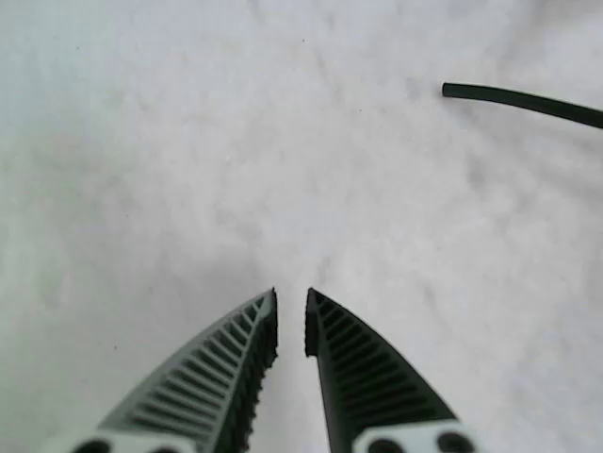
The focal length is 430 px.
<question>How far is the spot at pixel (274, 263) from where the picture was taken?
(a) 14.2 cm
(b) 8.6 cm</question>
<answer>a</answer>
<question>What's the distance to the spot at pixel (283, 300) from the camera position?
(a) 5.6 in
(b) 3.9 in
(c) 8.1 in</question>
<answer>a</answer>
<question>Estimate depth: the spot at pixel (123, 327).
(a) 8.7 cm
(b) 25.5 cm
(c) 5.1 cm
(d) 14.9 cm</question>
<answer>d</answer>
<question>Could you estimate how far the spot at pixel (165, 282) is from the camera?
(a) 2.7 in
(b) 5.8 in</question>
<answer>b</answer>
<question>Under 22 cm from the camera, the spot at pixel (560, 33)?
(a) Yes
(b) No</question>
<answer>a</answer>
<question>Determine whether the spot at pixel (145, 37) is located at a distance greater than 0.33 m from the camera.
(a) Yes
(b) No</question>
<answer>b</answer>
